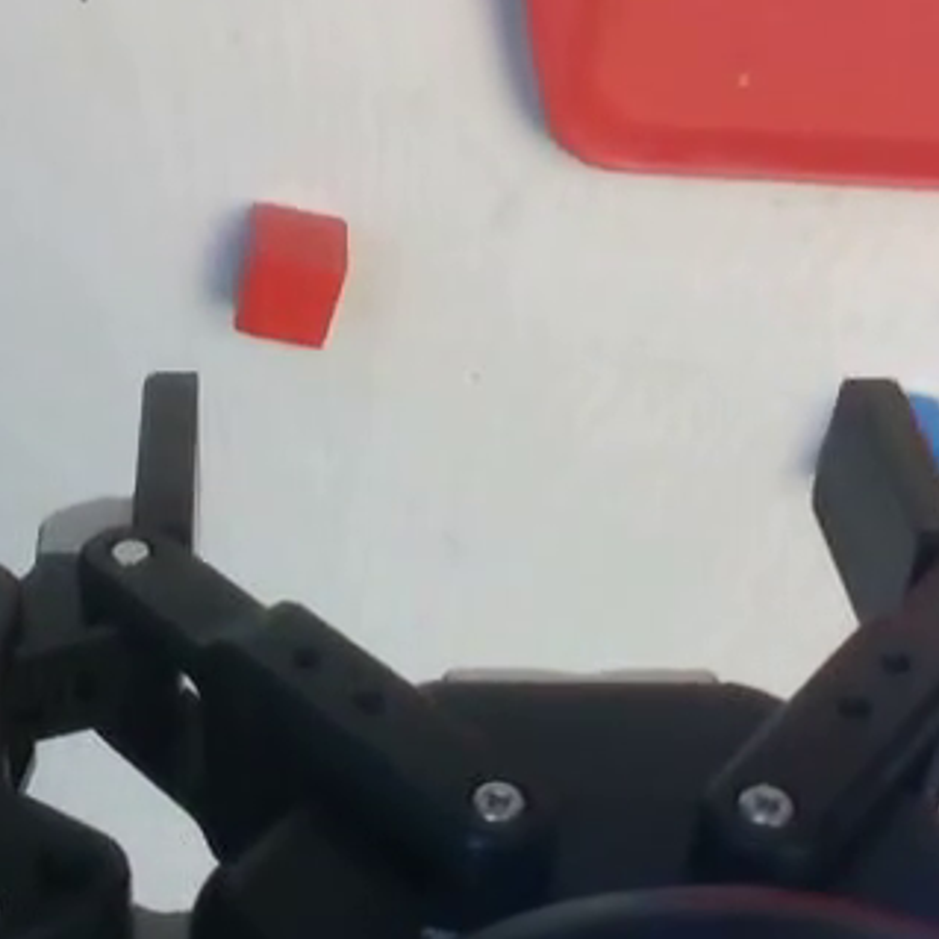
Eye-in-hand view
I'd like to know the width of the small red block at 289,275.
30 mm.
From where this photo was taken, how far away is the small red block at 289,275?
527 mm.
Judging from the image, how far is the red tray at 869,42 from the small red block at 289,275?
173 mm.
